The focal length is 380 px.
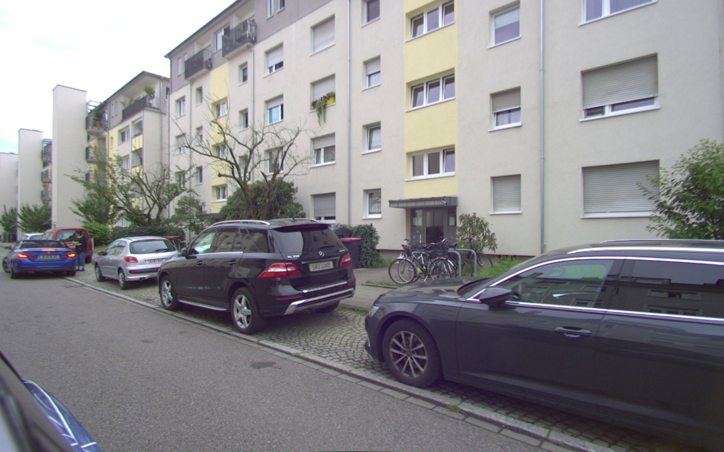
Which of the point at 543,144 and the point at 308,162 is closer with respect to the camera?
the point at 543,144

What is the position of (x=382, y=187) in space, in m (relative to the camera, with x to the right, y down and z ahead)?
(1.07, -1.53, 15.65)

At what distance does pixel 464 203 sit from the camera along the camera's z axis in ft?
43.4

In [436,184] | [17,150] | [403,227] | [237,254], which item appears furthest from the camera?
[17,150]

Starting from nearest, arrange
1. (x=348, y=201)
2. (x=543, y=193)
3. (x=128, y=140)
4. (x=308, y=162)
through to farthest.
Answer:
(x=543, y=193), (x=348, y=201), (x=308, y=162), (x=128, y=140)

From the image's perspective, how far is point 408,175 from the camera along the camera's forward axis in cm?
1508

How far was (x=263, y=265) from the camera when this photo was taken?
5.63 metres

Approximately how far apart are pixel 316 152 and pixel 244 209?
397 centimetres

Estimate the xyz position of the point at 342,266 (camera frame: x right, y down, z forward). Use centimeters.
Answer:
(-24, 69, 635)

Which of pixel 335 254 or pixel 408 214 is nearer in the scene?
pixel 335 254

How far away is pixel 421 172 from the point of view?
627 inches

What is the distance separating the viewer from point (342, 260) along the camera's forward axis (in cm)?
635

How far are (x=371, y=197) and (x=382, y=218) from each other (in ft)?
6.22

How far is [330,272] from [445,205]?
722 centimetres

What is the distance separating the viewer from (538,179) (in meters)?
11.6

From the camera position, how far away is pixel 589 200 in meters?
10.9

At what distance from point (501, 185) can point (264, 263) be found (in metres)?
9.58

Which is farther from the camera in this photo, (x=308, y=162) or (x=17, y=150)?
(x=17, y=150)

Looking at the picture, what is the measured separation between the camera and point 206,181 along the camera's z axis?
25.8 metres

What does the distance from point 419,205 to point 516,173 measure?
3.27 meters

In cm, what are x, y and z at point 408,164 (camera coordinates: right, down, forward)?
(208, -234, 1505)

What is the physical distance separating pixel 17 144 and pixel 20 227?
1215cm

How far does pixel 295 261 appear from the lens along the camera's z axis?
18.9ft
